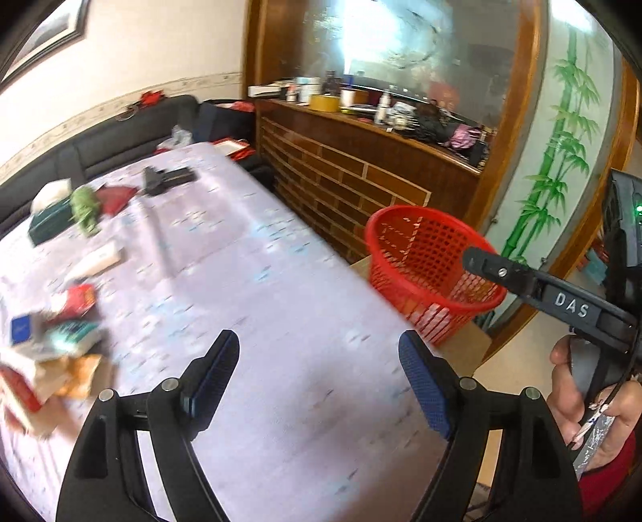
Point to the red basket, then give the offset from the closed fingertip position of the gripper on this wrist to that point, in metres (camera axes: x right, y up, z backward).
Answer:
(433, 264), offset (0.205, 0.039, -0.280)

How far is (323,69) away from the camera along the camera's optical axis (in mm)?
823

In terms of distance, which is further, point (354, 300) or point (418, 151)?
point (418, 151)

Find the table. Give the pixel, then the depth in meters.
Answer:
(240, 281), 0.272 meters

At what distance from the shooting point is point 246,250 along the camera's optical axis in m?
0.309

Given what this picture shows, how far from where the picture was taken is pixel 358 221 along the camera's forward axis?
0.798 meters

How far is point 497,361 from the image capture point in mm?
993

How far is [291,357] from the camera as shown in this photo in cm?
21.4

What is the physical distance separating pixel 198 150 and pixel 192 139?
29.83 inches

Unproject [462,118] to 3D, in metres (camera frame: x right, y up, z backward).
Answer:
(0.394, 0.411, -0.505)

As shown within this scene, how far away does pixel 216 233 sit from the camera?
0.331 m

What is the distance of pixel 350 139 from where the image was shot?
26.00 inches

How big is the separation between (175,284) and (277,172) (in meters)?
0.970

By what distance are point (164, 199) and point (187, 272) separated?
224 millimetres

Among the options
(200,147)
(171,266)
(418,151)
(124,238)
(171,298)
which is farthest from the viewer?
(200,147)

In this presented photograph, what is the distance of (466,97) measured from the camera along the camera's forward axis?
466mm

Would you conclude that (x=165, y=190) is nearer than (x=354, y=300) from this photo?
No

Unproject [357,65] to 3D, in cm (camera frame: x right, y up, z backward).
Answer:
(14.2, 75.1, -68.5)

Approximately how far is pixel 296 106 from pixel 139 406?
944 mm
